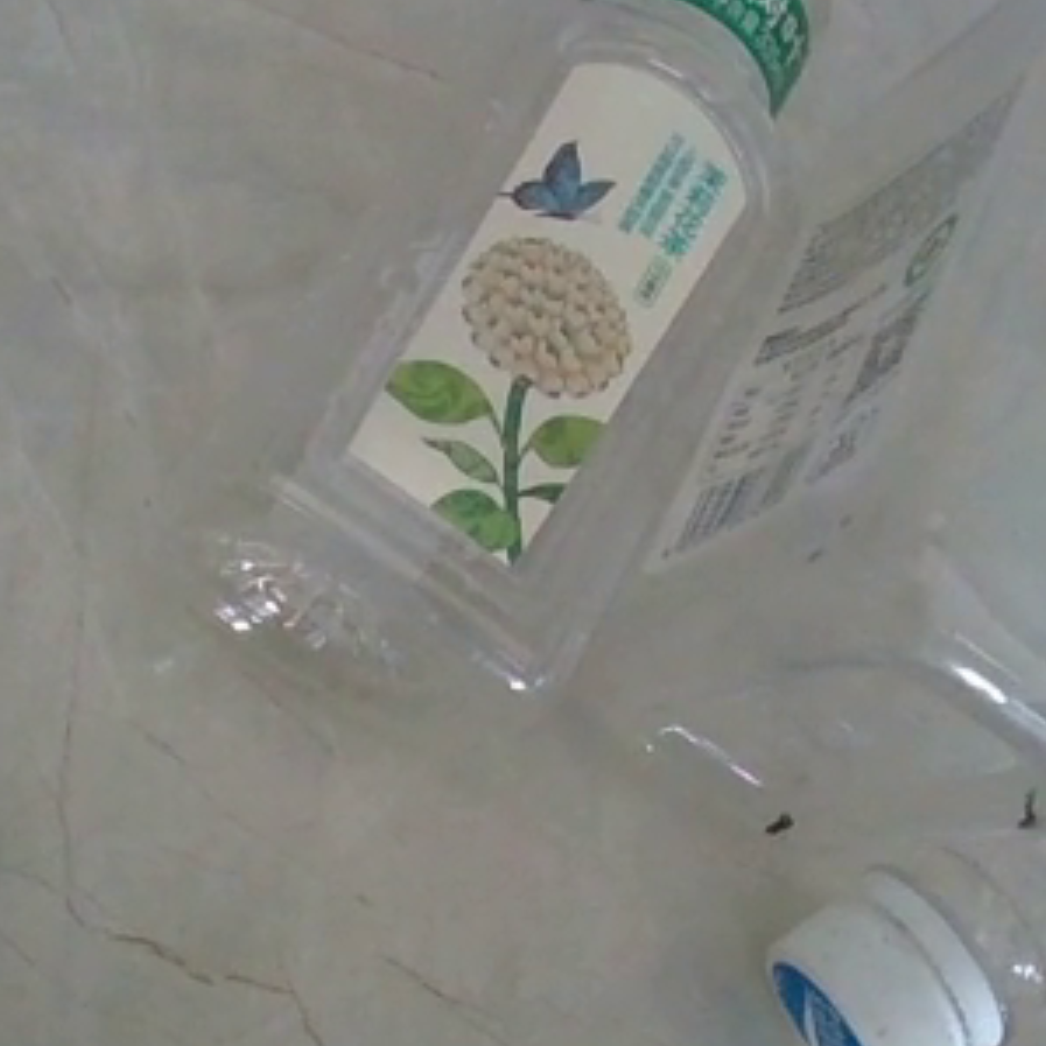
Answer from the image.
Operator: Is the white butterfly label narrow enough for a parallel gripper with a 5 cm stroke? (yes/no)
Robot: Yes.
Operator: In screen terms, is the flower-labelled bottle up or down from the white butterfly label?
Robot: down
